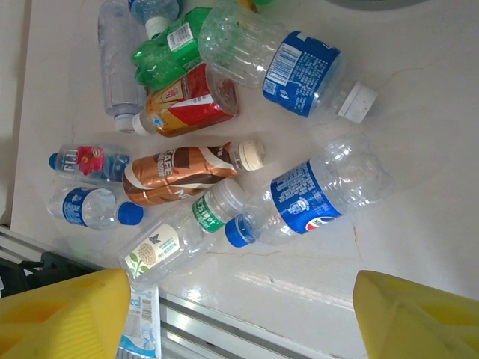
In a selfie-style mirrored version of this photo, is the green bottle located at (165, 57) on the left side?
no
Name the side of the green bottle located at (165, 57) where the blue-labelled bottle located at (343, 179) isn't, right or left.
left
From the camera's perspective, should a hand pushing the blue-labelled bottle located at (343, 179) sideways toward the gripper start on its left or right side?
right
